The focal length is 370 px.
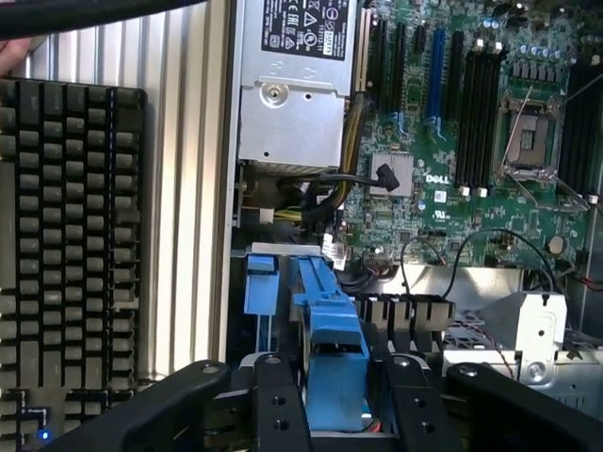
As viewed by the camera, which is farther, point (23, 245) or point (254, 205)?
point (23, 245)

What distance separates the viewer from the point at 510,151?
40.3cm

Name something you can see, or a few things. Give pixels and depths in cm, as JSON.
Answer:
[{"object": "disk", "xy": [331, 325], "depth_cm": 12.1}, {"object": "black keyboard", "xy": [72, 234], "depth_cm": 33.9}]

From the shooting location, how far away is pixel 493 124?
0.40 metres

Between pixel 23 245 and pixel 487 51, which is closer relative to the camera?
pixel 23 245

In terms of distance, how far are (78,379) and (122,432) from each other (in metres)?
0.35

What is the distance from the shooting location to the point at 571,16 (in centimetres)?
40.4

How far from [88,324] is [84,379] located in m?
0.06

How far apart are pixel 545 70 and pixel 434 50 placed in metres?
0.13

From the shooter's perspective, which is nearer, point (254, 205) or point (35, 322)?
point (254, 205)

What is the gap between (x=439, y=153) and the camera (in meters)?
0.40

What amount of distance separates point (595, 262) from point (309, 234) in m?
0.34

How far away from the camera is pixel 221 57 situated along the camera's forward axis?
0.37 meters

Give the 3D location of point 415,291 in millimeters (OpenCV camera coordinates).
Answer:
(127, 68, 413)

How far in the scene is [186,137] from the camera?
374 millimetres

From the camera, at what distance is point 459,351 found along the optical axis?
0.33m

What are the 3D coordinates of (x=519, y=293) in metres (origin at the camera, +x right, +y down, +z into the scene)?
(0.202, 0.059, 0.341)

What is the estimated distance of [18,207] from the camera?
1.097ft
